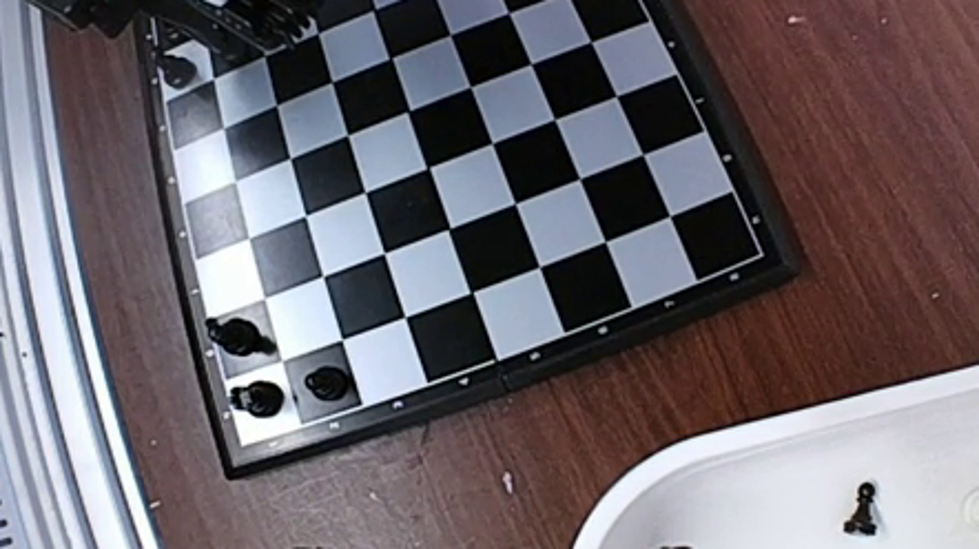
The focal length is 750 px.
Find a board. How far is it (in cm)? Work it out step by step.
Position in the image: (490, 182)
Endpoints: (176, 247), (701, 50)
Size in pixels = √((701 - 176)² + (247 - 50)²) = 561 px
Actual size ≈ 27.9 cm
Depth = focal length × actual size / size in pixels = 750 × 27.9 / 561 = 37.3 cm
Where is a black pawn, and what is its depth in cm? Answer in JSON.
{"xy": [258, 399], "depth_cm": 32.4}
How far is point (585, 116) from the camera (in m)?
0.350
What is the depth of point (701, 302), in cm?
31.8
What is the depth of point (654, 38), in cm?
35.6
